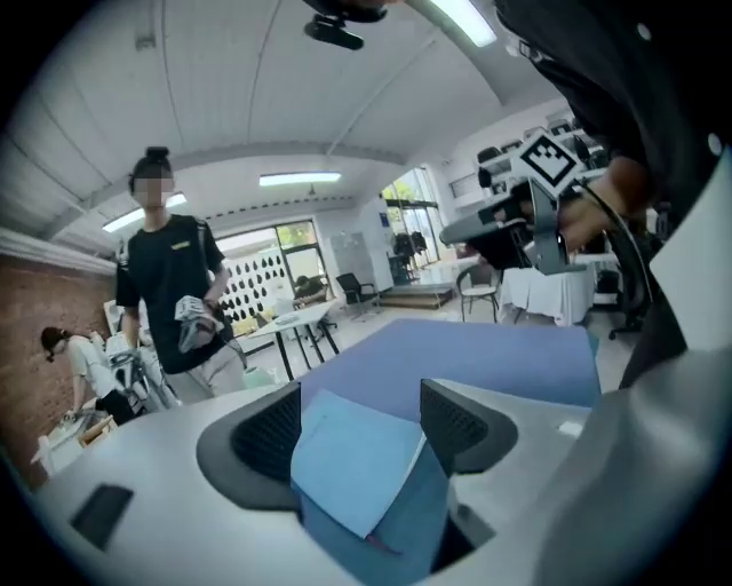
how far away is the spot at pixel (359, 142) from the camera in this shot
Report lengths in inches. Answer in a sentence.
The range from the camera to the spot at pixel (359, 142) is 94.4 in.

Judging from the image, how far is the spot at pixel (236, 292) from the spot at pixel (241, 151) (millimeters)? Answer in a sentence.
The actual distance between the spot at pixel (236, 292) and the spot at pixel (241, 151) is close to 3022 mm.

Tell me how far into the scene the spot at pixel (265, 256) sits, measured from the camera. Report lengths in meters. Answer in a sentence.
Relative to the camera, the spot at pixel (265, 256) sits at a depth of 3.871 m.

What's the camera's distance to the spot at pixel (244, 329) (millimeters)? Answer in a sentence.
The depth of the spot at pixel (244, 329) is 3562 mm.

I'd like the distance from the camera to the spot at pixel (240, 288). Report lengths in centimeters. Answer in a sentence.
The spot at pixel (240, 288) appears at a camera distance of 357.0 cm.

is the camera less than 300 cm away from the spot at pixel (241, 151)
yes

